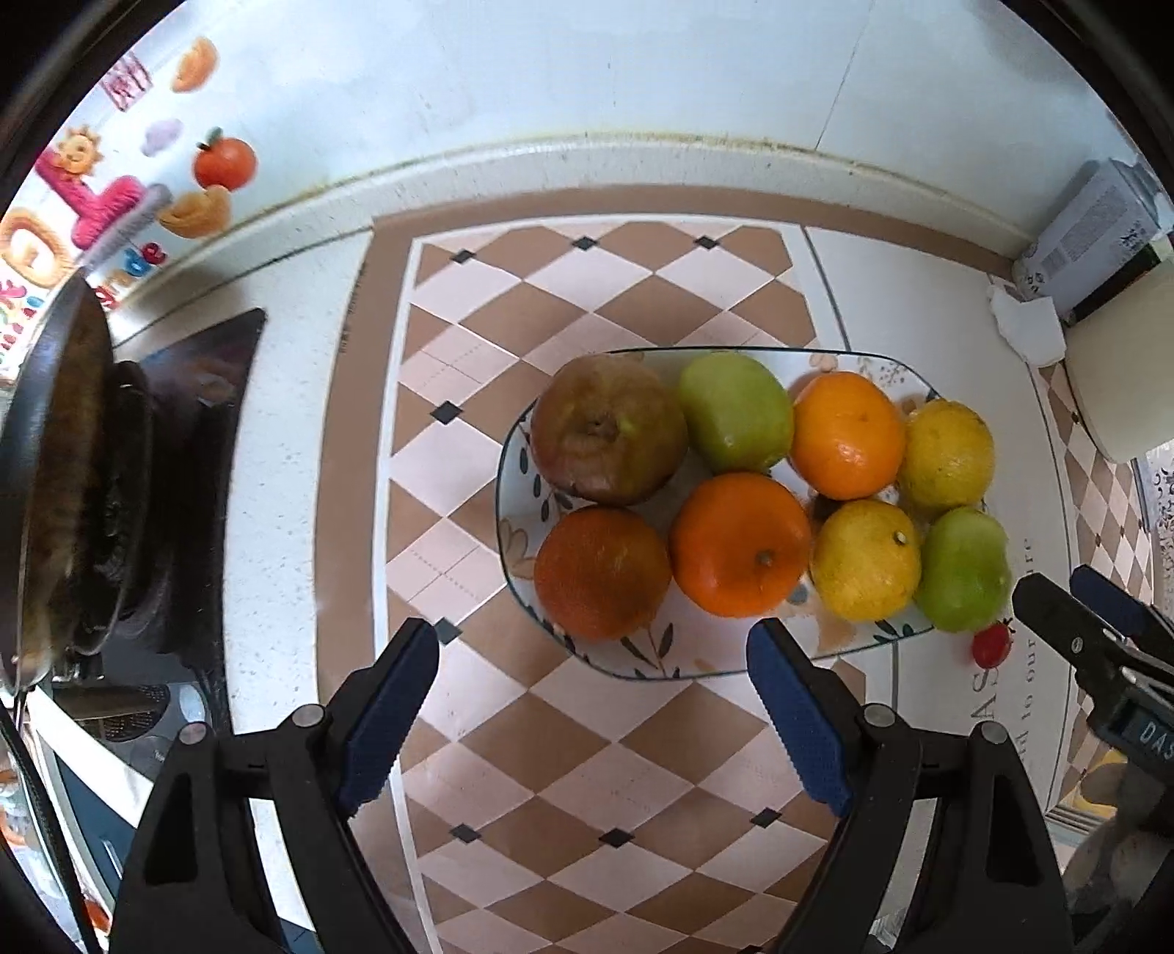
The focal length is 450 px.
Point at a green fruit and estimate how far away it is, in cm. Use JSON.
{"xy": [962, 569], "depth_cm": 15.0}
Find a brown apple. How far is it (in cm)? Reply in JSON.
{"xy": [610, 430], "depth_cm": 16.6}
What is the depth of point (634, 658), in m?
0.192
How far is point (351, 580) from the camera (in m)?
0.225
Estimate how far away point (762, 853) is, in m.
0.185
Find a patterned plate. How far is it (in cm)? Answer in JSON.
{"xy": [518, 470], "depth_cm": 21.0}
